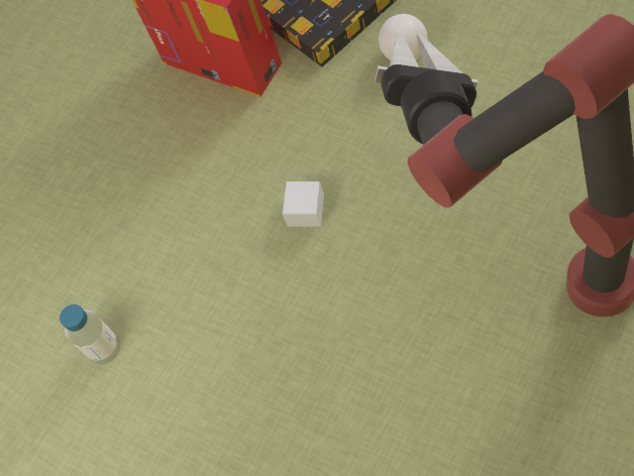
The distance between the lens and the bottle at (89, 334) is 1.21 m.
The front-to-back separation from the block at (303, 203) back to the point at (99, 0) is 0.28 m.
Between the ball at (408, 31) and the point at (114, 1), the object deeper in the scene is the point at (114, 1).
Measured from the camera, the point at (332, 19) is 1.43 m away.
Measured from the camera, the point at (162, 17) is 1.36 m away.
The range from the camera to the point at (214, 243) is 1.33 m.
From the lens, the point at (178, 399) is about 1.24 m away.
